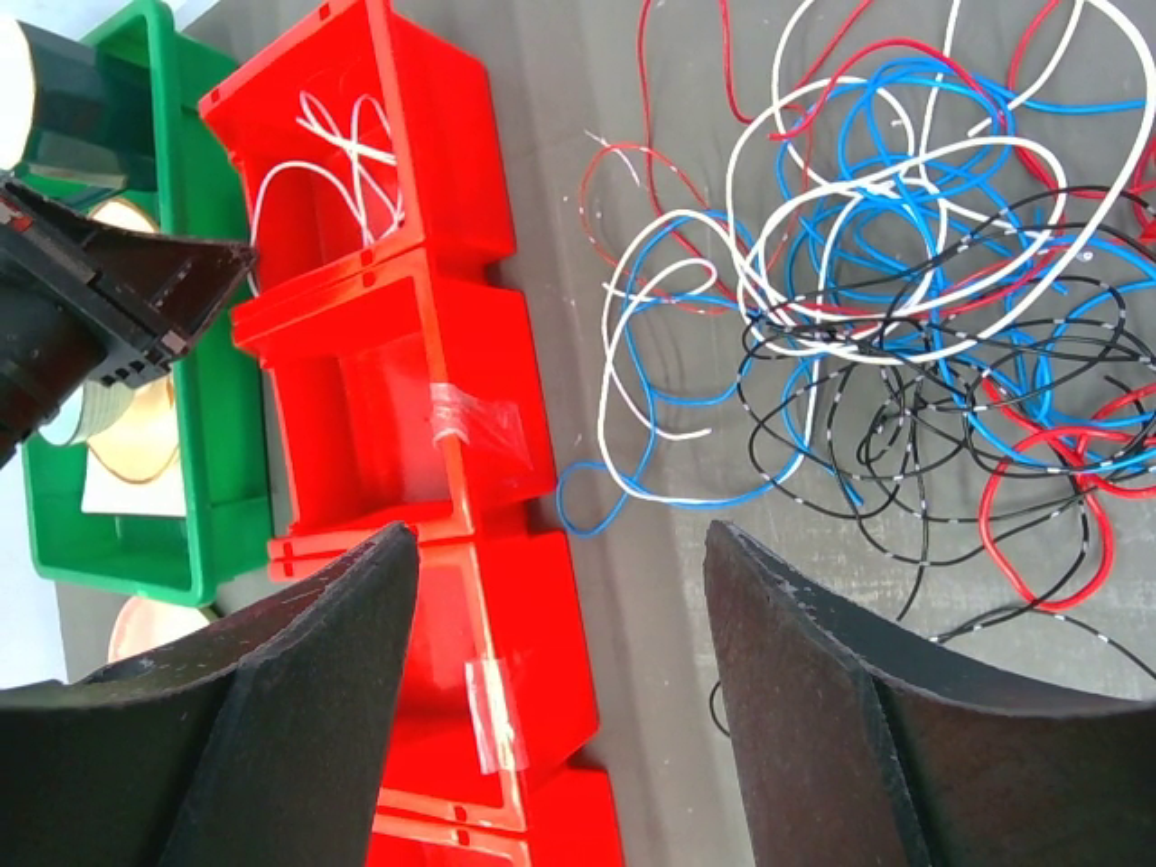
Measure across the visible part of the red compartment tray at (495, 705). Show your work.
Physical size: about 12.2 cm
Edges: (478, 824), (526, 535)
Apparent size = sqrt((526 - 478)^2 + (824 - 535)^2) = 293 px
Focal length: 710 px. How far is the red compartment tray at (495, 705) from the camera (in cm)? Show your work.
Depth = focal length * physical size / apparent size = 710 * 12.2 / 293 = 29.6 cm
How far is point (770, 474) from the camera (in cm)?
29.6
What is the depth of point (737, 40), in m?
0.292
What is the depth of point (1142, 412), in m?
0.225
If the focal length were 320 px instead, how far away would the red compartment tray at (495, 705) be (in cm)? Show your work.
Depth = focal length * physical size / apparent size = 320 * 12.2 / 293 = 13.3 cm
